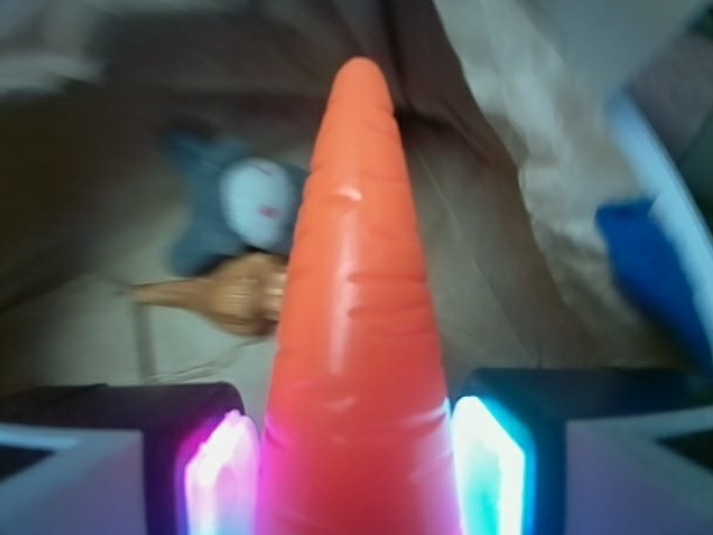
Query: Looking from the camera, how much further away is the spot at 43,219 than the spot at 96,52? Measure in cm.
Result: Roughly 4.5 cm.
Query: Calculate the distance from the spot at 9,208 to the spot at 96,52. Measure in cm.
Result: About 7.7 cm apart.
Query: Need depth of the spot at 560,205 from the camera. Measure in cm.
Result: Depth: 7.6 cm.
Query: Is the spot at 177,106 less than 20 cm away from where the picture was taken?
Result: yes
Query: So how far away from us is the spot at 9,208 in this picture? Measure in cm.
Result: The depth is 13.3 cm.
